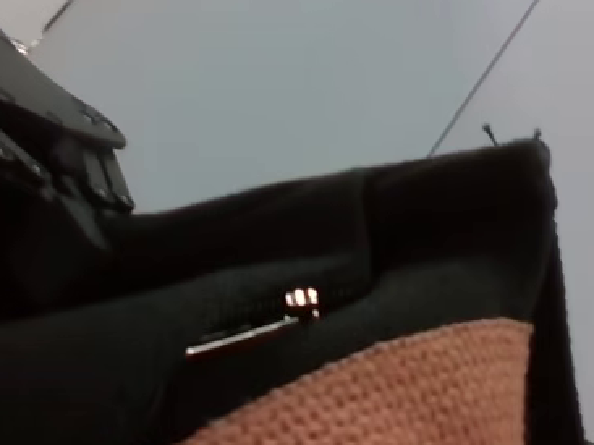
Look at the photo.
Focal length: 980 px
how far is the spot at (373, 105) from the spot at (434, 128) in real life about 5.3 centimetres
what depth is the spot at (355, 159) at about 70.3 centimetres
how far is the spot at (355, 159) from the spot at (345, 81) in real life about 7.4 centimetres
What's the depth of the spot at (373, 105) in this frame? about 72.3 centimetres
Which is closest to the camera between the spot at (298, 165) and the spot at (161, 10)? the spot at (298, 165)
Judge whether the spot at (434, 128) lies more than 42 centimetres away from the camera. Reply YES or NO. YES
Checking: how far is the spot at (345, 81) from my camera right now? about 74.3 centimetres
